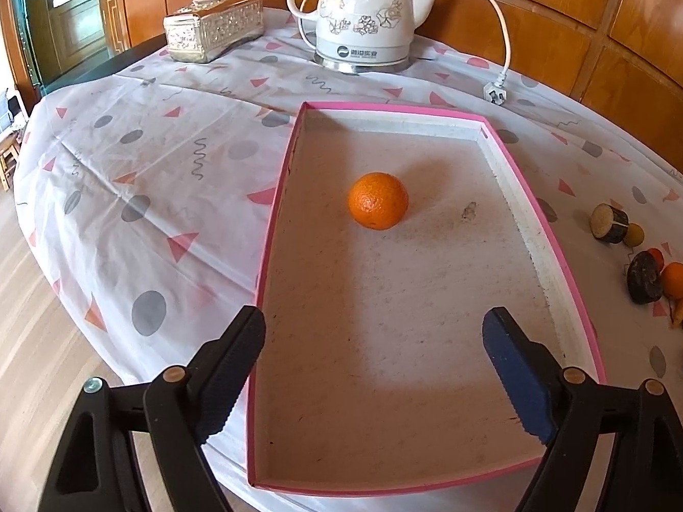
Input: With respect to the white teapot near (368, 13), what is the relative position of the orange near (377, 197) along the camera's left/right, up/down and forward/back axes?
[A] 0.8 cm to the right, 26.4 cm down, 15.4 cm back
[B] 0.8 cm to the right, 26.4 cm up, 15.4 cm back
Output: [A]
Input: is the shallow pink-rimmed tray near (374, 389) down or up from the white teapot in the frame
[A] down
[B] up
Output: [A]
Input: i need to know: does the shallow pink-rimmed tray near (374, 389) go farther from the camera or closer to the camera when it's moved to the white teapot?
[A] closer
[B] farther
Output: [B]
